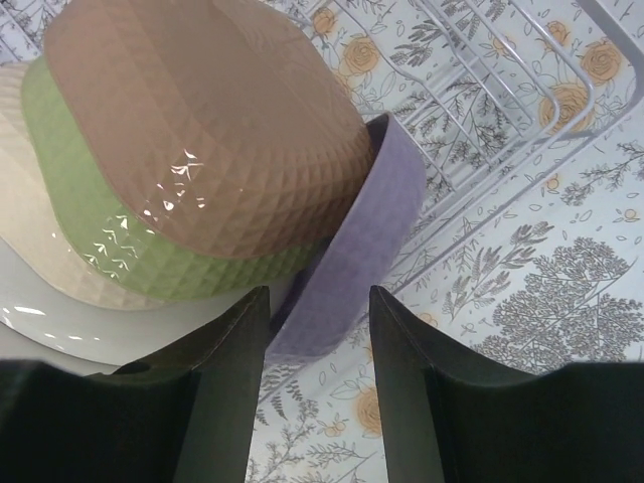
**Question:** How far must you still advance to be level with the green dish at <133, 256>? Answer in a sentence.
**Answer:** Along the gripper's pointing direction, the green dish lies ahead of the fingertips by 11 mm.

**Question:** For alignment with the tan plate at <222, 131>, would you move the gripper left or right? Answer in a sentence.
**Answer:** Relative to the gripper, the tan plate at <222, 131> is on the left.

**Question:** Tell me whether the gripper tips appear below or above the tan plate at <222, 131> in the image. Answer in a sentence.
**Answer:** The gripper tips appear below the tan plate at <222, 131> in the image.

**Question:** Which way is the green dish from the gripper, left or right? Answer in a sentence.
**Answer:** With the gripper as reference, the green dish sits to the left.

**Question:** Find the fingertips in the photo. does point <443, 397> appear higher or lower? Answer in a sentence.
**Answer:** Point <443, 397> is lower in the photo.

